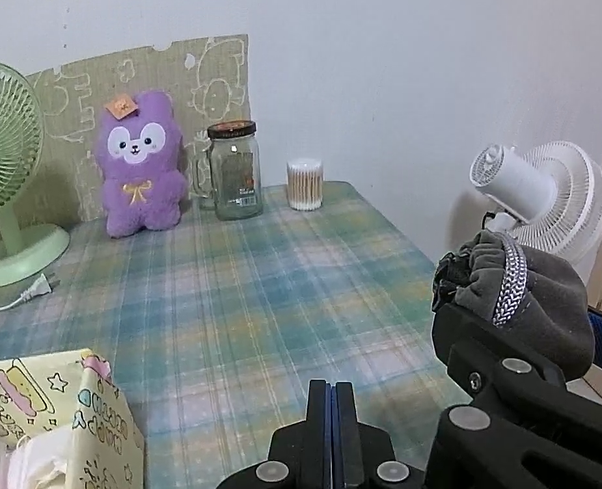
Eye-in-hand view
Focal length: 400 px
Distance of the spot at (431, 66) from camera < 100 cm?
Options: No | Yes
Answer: Yes
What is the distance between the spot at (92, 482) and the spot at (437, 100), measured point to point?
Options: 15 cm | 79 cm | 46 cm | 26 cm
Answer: 79 cm
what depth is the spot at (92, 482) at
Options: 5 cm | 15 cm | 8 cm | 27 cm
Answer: 15 cm
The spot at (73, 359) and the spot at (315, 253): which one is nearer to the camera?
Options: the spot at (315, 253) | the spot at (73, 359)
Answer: the spot at (73, 359)
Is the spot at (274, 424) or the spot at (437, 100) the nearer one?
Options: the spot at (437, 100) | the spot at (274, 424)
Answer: the spot at (274, 424)
